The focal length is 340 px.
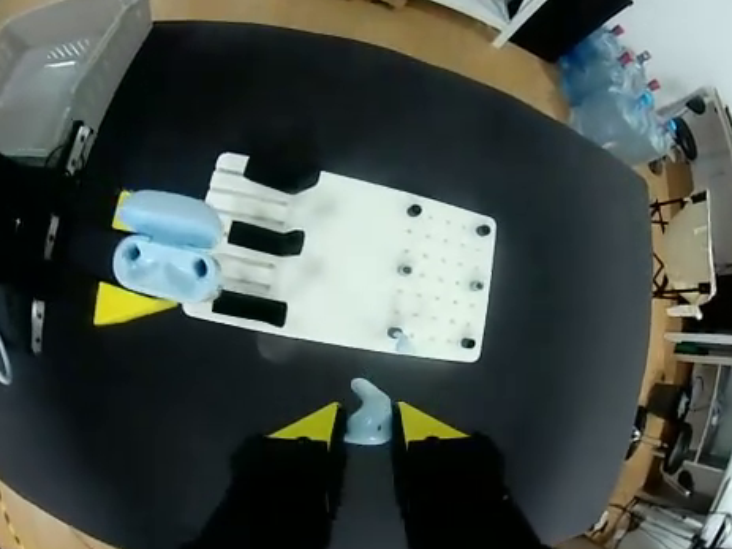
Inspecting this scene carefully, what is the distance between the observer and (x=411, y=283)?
1.051 ft

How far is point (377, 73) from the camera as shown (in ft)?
1.11

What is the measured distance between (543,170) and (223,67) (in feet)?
1.35

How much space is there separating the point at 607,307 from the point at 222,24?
0.65 metres

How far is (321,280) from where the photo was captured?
0.30 metres

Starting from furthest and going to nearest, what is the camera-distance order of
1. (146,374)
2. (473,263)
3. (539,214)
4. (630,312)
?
(630,312) > (539,214) > (473,263) > (146,374)

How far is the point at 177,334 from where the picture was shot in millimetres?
273

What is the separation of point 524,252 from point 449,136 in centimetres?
16.0

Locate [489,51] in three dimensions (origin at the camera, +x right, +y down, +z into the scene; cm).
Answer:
(58.8, -110.9, 129.7)

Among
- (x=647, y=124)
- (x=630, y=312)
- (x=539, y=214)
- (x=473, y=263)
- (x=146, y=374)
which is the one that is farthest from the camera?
(x=647, y=124)

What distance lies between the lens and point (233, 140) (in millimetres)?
297

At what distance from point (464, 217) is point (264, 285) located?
0.693ft

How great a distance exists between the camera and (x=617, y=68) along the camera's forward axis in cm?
102.1

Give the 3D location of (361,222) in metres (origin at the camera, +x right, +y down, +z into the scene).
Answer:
(-0.005, -0.049, 0.314)

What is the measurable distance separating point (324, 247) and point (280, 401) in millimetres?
149

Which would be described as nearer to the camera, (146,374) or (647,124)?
(146,374)

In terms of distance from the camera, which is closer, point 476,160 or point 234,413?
point 234,413

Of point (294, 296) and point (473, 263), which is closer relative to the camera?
point (294, 296)

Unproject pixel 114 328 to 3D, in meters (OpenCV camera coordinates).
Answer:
(-0.247, 0.049, 0.256)

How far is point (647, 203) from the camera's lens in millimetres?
446

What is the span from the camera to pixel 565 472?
1.174 ft

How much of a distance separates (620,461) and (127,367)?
2.405ft

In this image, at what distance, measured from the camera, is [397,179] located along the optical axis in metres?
0.33
